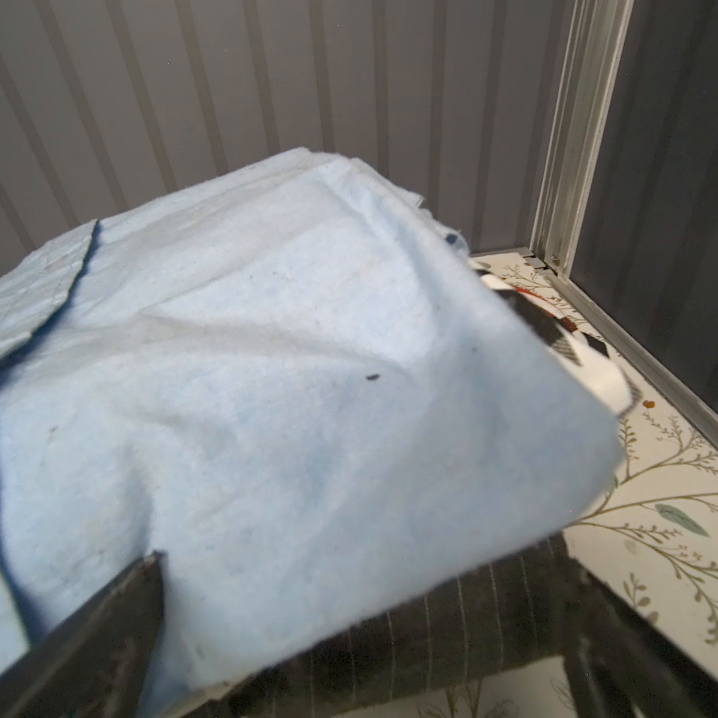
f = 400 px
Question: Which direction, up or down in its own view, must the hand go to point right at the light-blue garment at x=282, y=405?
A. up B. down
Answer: A

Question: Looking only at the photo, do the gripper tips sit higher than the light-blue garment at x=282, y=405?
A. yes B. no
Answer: B

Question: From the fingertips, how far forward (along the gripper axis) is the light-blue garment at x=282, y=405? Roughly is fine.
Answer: 22 millimeters

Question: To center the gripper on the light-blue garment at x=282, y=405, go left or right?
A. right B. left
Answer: B

